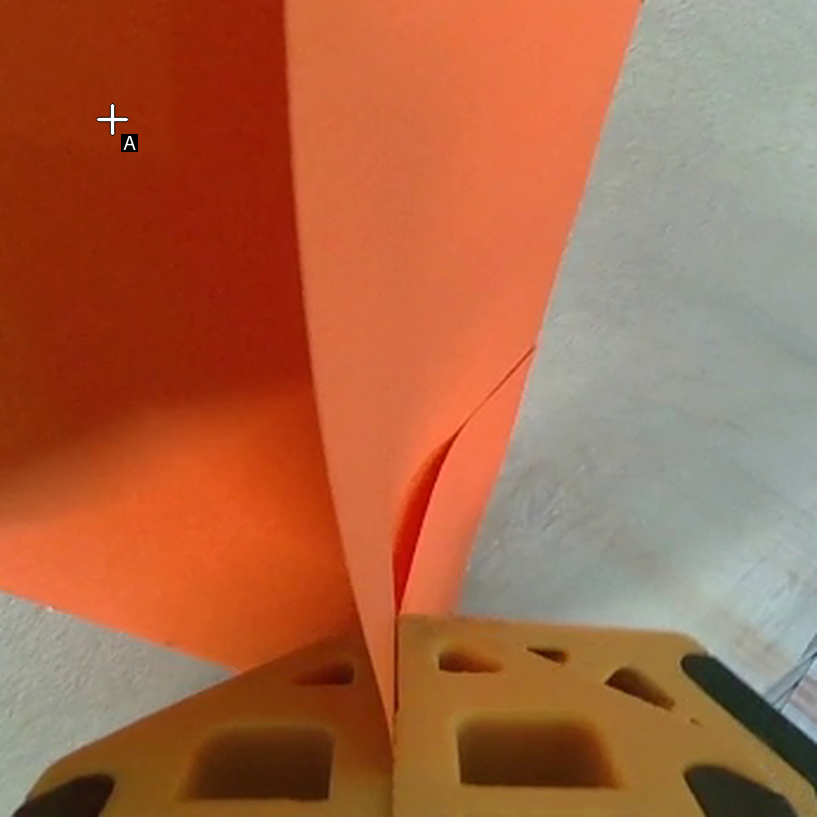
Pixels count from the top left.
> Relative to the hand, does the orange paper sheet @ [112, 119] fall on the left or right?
Left, judging by the image.
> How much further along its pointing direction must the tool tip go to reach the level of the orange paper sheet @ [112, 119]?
Approx. 0.6cm.
